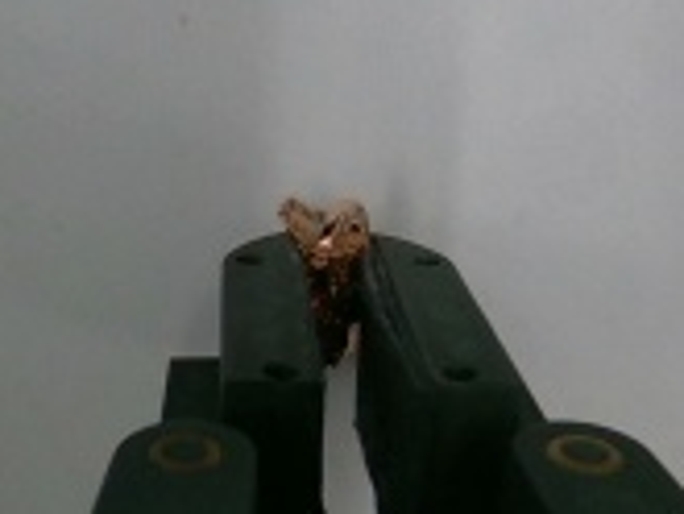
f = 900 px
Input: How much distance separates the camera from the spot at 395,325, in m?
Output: 0.085 m
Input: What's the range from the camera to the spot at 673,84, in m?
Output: 0.114 m
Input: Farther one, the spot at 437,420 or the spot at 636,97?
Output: the spot at 636,97
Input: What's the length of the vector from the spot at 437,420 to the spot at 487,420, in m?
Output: 0.004 m
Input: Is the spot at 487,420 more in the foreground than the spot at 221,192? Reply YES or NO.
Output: YES
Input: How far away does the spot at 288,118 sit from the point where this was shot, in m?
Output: 0.110 m
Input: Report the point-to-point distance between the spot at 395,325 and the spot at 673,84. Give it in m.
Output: 0.053 m
